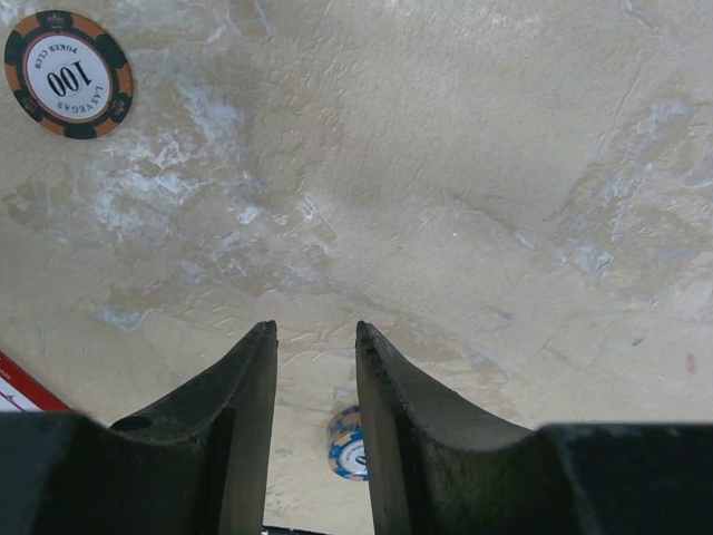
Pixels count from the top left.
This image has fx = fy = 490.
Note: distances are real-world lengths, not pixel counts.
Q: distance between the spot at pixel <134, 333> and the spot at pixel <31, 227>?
0.061 m
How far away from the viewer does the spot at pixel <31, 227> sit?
0.179 m
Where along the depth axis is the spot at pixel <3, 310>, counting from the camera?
0.197 m
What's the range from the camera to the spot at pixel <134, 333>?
0.210 m
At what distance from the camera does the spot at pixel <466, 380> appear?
0.245 m
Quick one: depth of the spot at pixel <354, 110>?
0.170 m
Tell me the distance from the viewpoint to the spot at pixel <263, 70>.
0.160 m
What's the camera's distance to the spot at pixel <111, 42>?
0.148 m
